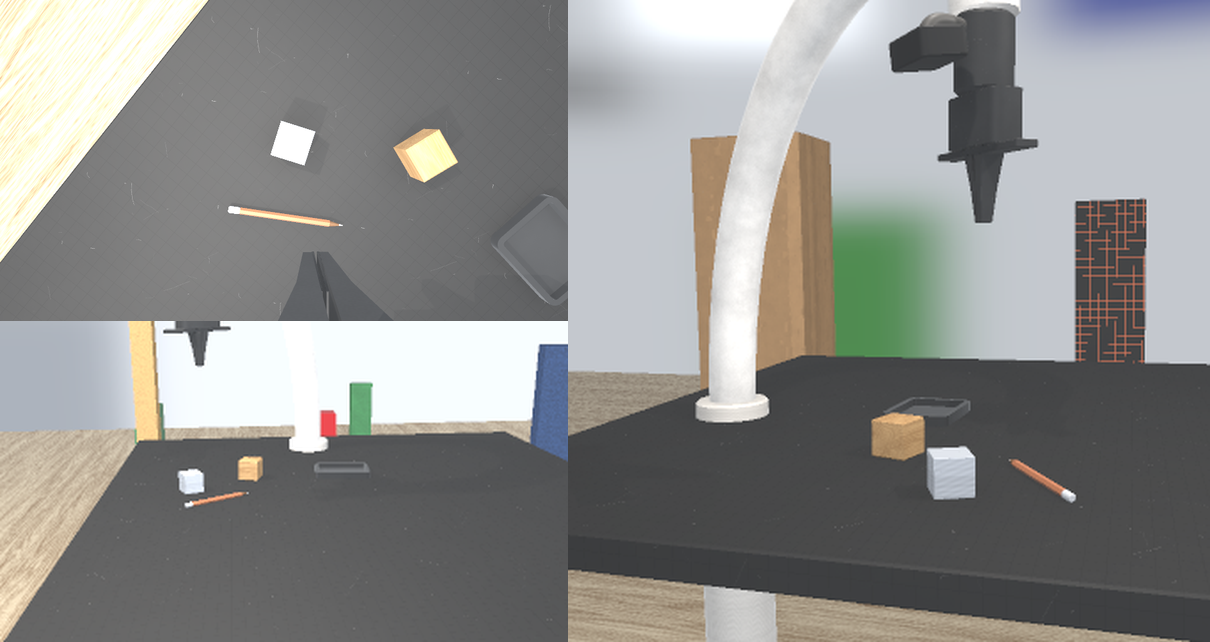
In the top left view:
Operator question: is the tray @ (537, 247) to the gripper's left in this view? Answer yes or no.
no
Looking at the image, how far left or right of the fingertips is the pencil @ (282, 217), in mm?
left by 15 millimeters
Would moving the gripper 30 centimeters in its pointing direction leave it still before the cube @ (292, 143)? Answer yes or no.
no
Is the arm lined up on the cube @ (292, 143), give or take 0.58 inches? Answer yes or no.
no
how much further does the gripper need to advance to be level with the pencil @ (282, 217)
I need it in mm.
about 218 millimeters
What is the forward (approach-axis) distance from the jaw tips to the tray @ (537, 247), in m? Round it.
about 0.22 meters
